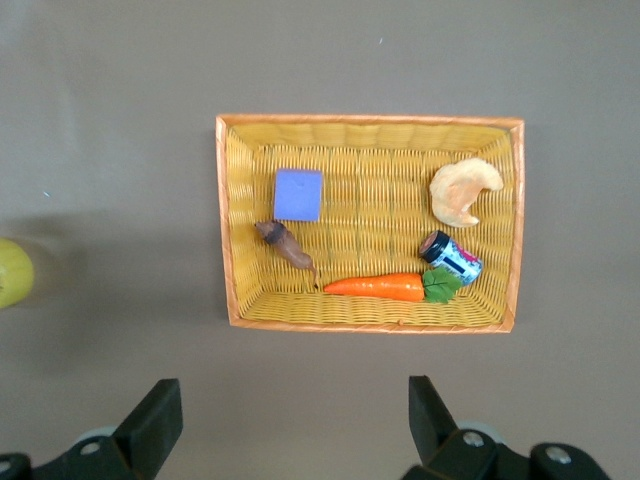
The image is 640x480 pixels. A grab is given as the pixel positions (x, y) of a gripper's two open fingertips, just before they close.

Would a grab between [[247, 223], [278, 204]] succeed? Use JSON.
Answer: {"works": false, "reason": "slips"}

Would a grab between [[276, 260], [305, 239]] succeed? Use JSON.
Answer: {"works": true}

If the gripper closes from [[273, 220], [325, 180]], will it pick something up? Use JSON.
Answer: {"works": false, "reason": "blocked"}

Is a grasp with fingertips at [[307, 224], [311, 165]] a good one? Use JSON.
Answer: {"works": true}

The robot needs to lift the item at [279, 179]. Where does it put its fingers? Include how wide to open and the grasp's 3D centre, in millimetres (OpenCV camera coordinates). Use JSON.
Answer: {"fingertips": [[270, 193], [328, 196]], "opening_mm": 80, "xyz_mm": [-31, -64, 530]}

